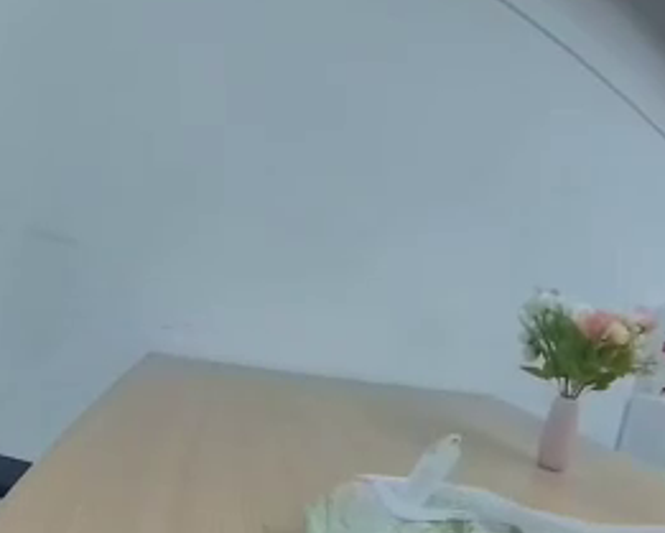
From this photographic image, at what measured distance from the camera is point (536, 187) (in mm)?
1215

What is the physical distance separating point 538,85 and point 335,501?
4.856ft

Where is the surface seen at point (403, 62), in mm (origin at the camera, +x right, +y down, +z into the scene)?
(177, -608, 1119)

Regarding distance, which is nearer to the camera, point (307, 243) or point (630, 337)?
point (630, 337)

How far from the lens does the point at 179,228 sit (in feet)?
3.170

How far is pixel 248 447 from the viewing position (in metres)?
0.456

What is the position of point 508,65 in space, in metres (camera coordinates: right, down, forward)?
(0.547, -0.724, 1.212)

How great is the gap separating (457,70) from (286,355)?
3.256ft

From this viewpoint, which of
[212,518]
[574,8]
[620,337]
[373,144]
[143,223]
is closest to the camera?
[212,518]

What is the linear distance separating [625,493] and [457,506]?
16.99 inches

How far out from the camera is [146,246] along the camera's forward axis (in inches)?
37.32

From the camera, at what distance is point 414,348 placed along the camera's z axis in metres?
1.080

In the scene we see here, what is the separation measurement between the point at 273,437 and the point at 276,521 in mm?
212

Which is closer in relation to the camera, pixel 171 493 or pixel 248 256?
pixel 171 493

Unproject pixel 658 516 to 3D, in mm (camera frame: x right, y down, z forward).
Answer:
(419, 325, 312)

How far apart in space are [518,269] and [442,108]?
0.565m

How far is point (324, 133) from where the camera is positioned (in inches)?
41.57

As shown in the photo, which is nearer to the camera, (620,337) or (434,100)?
(620,337)

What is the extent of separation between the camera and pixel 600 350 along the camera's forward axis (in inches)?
17.99

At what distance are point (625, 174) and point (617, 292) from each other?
0.524 metres

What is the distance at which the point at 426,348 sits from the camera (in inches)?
42.91

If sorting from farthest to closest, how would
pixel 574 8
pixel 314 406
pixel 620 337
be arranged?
pixel 574 8
pixel 314 406
pixel 620 337

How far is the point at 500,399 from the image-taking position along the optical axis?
1141 millimetres
